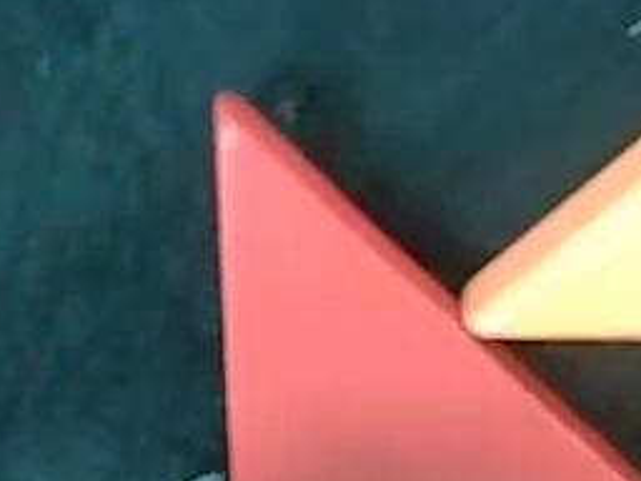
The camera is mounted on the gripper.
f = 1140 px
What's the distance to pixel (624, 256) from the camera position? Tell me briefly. It's 0.100 meters away.
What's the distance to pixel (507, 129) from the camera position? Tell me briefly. It's 0.105 meters away.
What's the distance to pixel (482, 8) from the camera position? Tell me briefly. It's 0.102 meters away.
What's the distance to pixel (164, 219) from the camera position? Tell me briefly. It's 0.110 meters away.
